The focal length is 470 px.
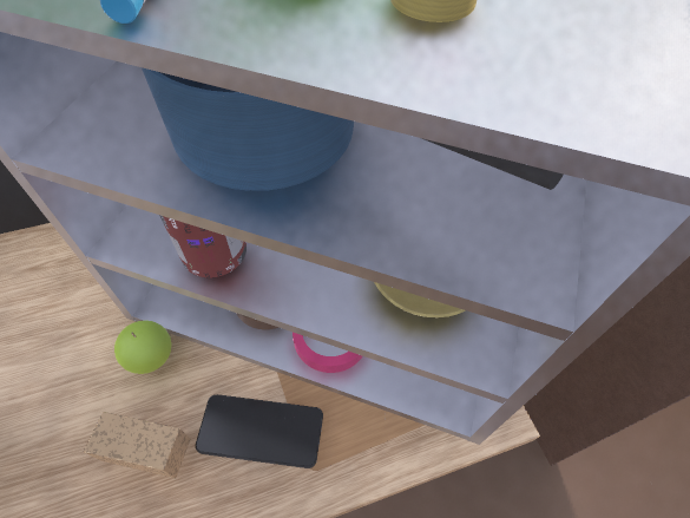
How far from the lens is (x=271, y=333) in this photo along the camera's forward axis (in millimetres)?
635

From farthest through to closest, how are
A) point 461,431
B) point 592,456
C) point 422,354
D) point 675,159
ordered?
point 592,456 > point 461,431 > point 422,354 > point 675,159

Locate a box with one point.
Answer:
[138, 444]

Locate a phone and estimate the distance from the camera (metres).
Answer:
(261,431), 0.571 metres

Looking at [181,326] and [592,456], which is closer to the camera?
[181,326]

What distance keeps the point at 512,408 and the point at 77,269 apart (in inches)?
24.60

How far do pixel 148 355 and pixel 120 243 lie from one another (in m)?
0.14

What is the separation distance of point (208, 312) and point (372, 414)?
0.854 ft

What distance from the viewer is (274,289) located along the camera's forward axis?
50.4 centimetres

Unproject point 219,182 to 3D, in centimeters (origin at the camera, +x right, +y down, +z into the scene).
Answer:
(-10.3, -6.3, 38.5)

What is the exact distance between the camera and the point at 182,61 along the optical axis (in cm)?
24.8

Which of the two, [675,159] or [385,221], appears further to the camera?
[385,221]

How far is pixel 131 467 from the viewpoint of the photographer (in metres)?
0.55

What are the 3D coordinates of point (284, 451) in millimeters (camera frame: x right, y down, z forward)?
(-71, 227, 559)

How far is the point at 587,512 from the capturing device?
1.18m

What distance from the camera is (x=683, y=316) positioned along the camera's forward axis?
28.72 inches

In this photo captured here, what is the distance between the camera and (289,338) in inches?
24.87

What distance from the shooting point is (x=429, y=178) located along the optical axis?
0.40 metres

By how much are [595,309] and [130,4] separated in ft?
1.05
